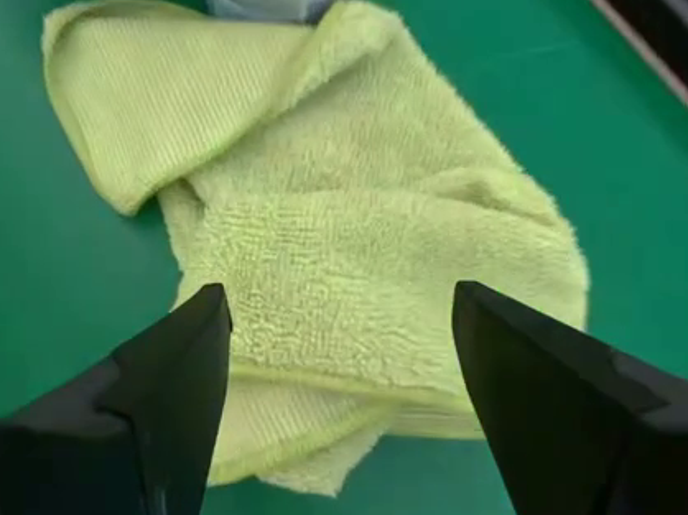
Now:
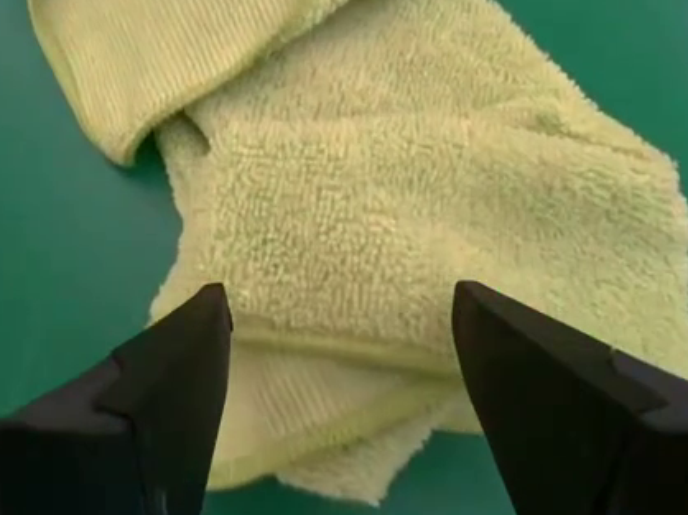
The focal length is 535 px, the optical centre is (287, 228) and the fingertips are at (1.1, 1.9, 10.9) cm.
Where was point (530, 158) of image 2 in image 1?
[460, 227]
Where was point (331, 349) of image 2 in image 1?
[300, 381]
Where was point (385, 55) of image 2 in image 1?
[349, 125]
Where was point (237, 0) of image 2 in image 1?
[226, 84]
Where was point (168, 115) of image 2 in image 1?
[168, 182]
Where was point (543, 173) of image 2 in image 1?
[469, 239]
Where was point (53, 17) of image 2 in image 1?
[67, 89]
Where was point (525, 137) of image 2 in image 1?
[457, 207]
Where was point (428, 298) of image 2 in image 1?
[375, 343]
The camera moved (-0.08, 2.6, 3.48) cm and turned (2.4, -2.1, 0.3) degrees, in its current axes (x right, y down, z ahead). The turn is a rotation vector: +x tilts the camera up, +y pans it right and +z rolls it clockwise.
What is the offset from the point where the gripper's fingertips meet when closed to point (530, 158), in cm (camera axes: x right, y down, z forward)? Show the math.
Same point in image 1: (460, 227)
Lens distortion: small
Corrected for the turn = (460, 227) rotated by (-2.4, 2.1, -0.3) degrees = (482, 249)
Disparity in y = 249 - 158 = 91 px
Pixels from centre = 249 - 228 = 21 px
Depth = (focal length × move down - pixels from centre × move ahead) / disparity = (535 × 2.6 - 21 × 3.48) / 91 = (1391 - 73.08) / 91 = 1317.92 / 91 = 14.5 cm
Right of the camera = (x - centre x) × depth / focal length = (530 - 287) × 14.5 / 535 = 6.6 cm
Down from the camera = (y - centre y) × depth / focal length = (158 - 228) × 14.5 / 535 = -1.9 cm
Offset = (right, down, depth) - fingertips = (6.6, -1.9, 14.5) - (1.1, 1.9, 10.9) = (5.5, -3.8, 3.6) cm
Between the fingers? no
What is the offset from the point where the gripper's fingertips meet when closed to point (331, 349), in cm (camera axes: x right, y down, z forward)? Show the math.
Same point in image 1: (300, 381)
Lens distortion: small
Corrected for the turn = (300, 381) rotated by (-2.4, 2.1, -0.3) degrees = (321, 406)
Disparity in y = 406 - 349 = 57 px
Pixels from centre = 406 - 228 = 178 px
Depth = (focal length × move down - pixels from centre × move ahead) / disparity = (535 × 2.6 - 178 × 3.48) / 57 = (1391 - 619.44) / 57 = 771.56 / 57 = 13.5 cm
Right of the camera = (x - centre x) × depth / focal length = (331 - 287) × 13.5 / 535 = 1.1 cm
Down from the camera = (y - centre y) × depth / focal length = (349 - 228) × 13.5 / 535 = 3.1 cm
Offset = (right, down, depth) - fingertips = (1.1, 3.1, 13.5) - (1.1, 1.9, 10.9) = (0.0, 1.2, 2.6) cm
Between the fingers? no
